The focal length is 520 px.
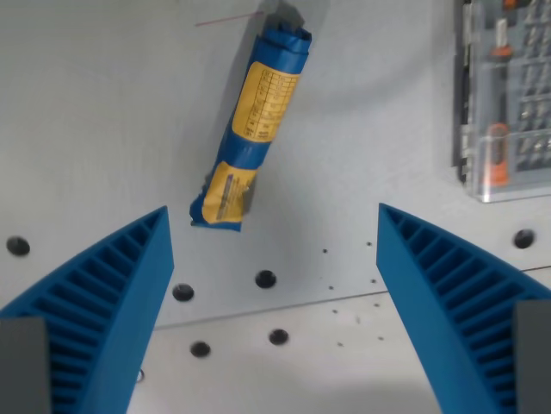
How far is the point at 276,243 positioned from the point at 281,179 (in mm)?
56

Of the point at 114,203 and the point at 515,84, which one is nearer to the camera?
the point at 515,84

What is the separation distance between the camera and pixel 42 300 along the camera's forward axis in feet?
0.338

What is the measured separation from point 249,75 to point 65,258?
0.215 meters

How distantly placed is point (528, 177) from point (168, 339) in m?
0.321

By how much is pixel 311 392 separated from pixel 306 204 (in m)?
0.195

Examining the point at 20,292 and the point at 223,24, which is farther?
the point at 20,292

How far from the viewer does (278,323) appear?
0.457m

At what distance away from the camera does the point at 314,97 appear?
1.215ft

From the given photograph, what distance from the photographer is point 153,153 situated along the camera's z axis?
385mm

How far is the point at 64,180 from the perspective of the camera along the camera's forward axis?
393 mm

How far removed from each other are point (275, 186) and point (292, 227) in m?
0.038

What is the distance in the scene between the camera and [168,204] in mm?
404

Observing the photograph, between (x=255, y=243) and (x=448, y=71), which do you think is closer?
(x=448, y=71)

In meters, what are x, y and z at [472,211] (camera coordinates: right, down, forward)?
(0.153, 0.000, 0.414)

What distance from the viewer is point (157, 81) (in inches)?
14.25

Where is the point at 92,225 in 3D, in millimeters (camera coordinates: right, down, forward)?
(-145, 10, 410)

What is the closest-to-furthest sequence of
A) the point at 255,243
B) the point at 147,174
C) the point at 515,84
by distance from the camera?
1. the point at 515,84
2. the point at 147,174
3. the point at 255,243

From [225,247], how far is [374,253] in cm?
12.2

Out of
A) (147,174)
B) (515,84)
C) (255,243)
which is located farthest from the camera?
(255,243)

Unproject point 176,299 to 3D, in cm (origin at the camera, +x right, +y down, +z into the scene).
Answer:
(-8.6, 7.4, 44.2)

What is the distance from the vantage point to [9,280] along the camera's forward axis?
429mm

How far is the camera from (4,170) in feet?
1.272
